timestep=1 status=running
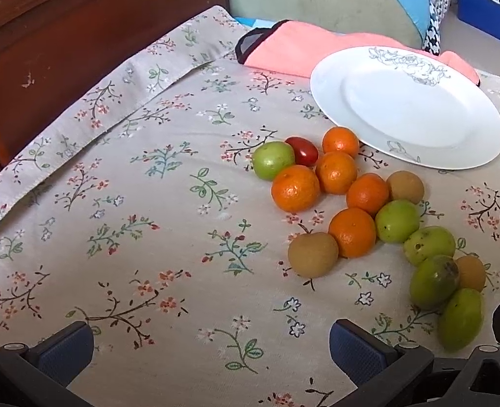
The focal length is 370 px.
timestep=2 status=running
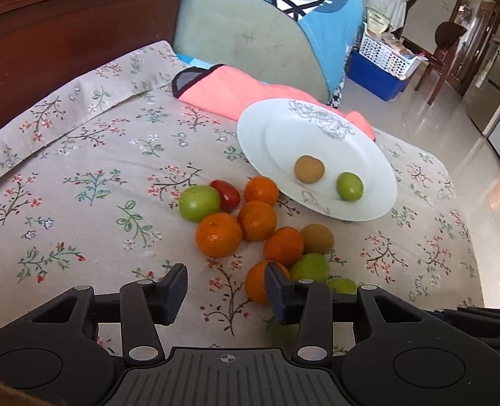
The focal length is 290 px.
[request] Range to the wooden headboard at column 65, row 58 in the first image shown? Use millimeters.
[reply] Looks like 322 mm.
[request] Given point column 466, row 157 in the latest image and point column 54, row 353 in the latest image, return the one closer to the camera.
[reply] Point column 54, row 353 in the latest image is closer to the camera.
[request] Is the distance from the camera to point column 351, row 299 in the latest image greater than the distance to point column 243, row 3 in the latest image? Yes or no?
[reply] no
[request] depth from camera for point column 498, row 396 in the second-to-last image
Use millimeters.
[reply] 61 mm.
